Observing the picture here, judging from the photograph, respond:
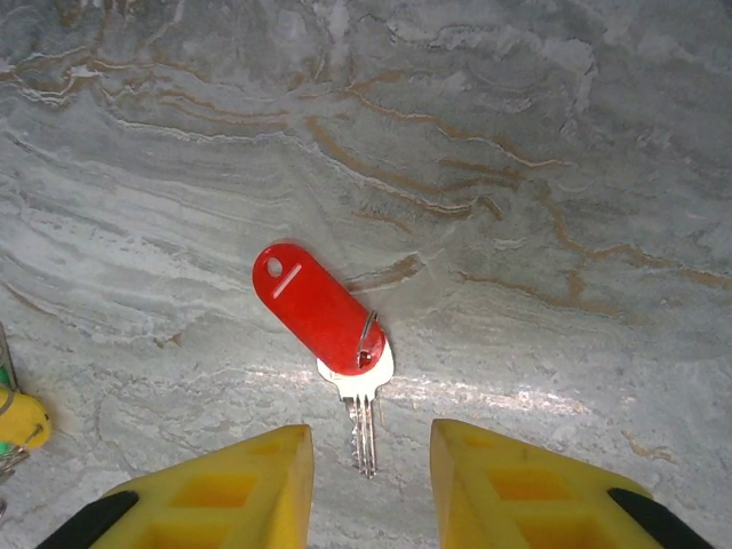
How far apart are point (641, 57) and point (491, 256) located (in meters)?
0.059

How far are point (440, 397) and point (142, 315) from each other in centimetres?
10.5

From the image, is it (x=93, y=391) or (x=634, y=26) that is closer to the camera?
(x=634, y=26)

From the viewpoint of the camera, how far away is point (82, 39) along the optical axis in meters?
0.138

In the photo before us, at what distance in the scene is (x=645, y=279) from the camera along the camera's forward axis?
0.116 meters

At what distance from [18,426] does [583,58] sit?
0.220 metres

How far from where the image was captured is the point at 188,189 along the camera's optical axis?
140 mm

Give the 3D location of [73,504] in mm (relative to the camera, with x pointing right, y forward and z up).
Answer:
(-122, 183, -95)

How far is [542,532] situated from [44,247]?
0.177 metres

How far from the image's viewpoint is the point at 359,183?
0.128 meters

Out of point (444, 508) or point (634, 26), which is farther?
point (634, 26)

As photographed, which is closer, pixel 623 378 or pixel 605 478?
pixel 605 478

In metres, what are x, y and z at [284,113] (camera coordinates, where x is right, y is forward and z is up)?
(-0.024, 0.128, 0.046)

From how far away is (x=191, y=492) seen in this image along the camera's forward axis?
6.8cm

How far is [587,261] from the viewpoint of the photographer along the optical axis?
0.387 ft

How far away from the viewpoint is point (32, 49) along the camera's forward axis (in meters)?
0.143

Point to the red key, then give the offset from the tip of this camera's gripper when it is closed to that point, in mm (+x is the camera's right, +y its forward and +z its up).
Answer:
(319,310), offset (-15, 41, 25)

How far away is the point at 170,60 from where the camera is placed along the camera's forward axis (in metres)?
0.133
